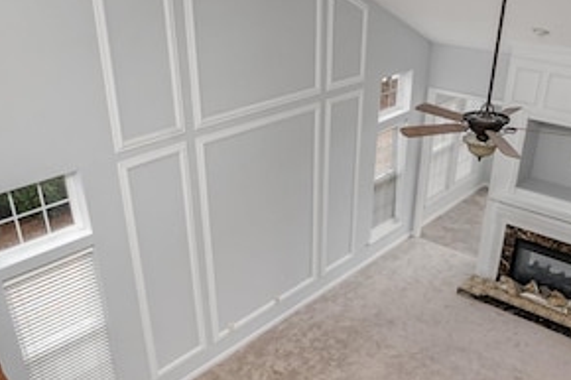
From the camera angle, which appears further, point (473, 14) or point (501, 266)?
point (501, 266)

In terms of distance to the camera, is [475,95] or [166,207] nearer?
[166,207]

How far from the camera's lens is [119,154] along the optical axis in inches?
182

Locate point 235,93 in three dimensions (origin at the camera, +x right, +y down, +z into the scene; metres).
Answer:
(-0.44, -0.86, 5.31)

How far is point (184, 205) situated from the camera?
5.22m

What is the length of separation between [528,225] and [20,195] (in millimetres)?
5777

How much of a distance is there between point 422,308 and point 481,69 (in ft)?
10.3

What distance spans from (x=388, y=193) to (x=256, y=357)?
126 inches

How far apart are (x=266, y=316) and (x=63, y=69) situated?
145 inches

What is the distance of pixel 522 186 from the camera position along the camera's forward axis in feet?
24.1

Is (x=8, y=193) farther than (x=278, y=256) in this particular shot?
No

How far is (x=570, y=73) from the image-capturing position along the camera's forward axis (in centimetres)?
617

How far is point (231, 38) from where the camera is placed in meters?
5.10

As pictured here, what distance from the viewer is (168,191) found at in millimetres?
5061

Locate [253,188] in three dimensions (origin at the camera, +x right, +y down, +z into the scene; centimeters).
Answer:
(-32, 0, 584)

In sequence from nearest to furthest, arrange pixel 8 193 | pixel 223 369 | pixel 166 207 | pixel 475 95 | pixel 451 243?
pixel 8 193
pixel 166 207
pixel 223 369
pixel 475 95
pixel 451 243

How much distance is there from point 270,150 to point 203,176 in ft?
2.91

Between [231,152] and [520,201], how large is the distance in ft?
12.7

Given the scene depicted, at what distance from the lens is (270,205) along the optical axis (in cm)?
611

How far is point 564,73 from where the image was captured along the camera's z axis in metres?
6.21

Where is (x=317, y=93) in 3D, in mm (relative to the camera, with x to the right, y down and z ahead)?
(361, -1004, 6151)

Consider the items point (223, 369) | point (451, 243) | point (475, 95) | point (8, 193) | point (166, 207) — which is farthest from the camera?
point (451, 243)

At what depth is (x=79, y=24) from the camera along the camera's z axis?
4.16 m
